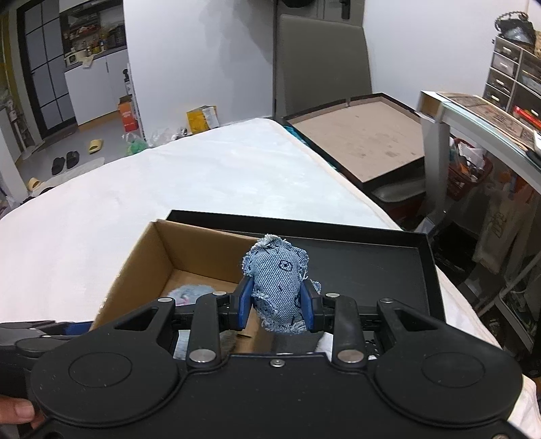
Q: What's the distance between point (259, 170) and point (253, 300) in inches?
A: 16.0
Q: Point (74, 145) is how far from point (246, 68) in inches?
A: 68.0
Q: Give me the depth of point (362, 72). Use inches.
A: 30.5
Q: Camera distance of point (74, 145) in inches?
A: 66.0
